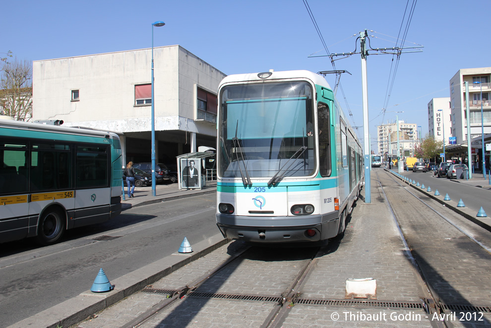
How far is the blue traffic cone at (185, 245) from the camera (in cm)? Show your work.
Endpoints: (185, 236), (185, 253)
True size ≈ 30.3 cm
Size in the image = 253 - 236 = 17 px
Focal length ≈ 360 px
Depth = focal length * true size / size in the image = 360 * 30.3 / 17 = 641.6 cm
